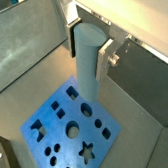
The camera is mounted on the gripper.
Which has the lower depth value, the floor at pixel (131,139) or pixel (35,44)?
The floor at pixel (131,139)
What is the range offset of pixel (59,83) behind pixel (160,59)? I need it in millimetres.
~171 millimetres
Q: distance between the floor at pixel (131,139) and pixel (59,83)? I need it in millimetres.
~323 millimetres
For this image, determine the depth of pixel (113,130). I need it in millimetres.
~314 millimetres
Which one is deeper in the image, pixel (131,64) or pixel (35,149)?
Pixel (131,64)
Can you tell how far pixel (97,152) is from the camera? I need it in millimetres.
~288 millimetres
